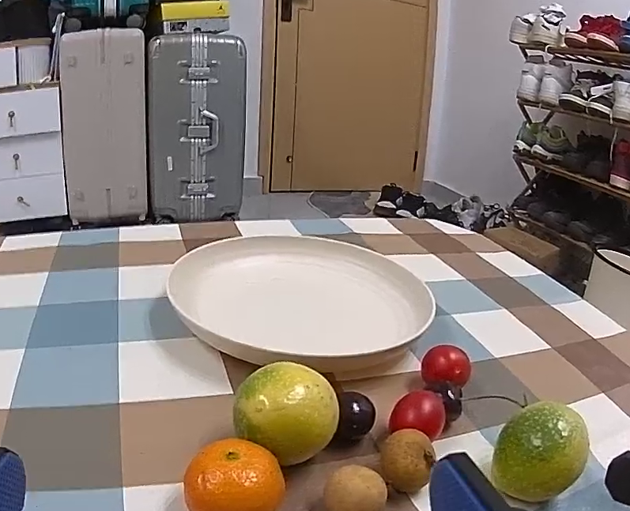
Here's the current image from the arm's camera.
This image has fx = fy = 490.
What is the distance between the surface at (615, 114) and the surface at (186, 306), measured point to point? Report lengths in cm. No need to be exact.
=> Roughly 188 centimeters in a straight line.
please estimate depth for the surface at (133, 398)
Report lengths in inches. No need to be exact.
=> Depth: 13 inches.
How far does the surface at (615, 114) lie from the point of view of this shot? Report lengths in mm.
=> Approximately 1610 millimeters.
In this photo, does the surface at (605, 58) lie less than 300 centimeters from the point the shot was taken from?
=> Yes.
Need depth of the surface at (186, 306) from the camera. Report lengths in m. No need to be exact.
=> Roughly 0.43 meters.
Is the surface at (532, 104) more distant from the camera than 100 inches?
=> No.
